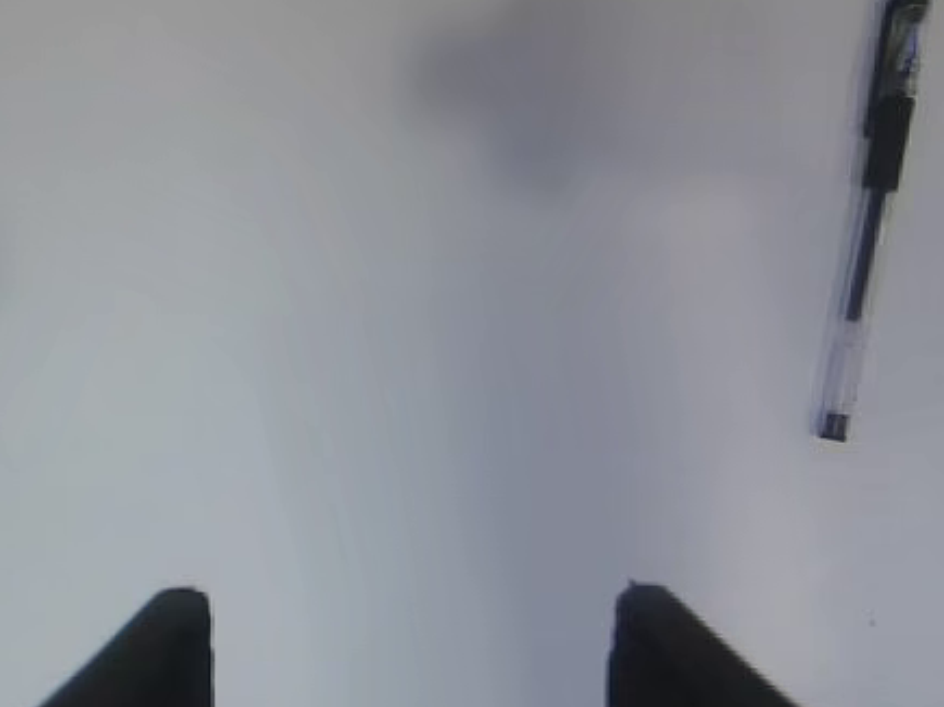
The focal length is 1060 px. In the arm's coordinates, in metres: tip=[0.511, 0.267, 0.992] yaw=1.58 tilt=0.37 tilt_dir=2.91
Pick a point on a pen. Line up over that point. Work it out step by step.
Pen: pixel (906, 11)
Where the gripper would land: (338, 474)
Error right in the picture ≈ 0.181 m
Error up in the picture ≈ 0.151 m
Picture right, in the arm's axes = (cos(yaw), sin(yaw)) = (cos(1.58), sin(1.58)) = (-0.009, 1.000)
Picture up, in the arm's axes = (-sin(yaw), cos(yaw)) = (-1.000, -0.009)
Move = error right * picture right + error up * picture up = 0.181 * (-0.009, 1.000) + 0.151 * (-1.000, -0.009) = (-0.153, 0.180) m
Target = tip + move = (0.511, 0.267) + (-0.153, 0.180) = (0.358, 0.447) m
Distance to move = sqrt((-0.153)^2 + 0.180^2) = 0.236 m
Lined up to begin with (within 0.02 m)? 0.236 >= 0.02, so no
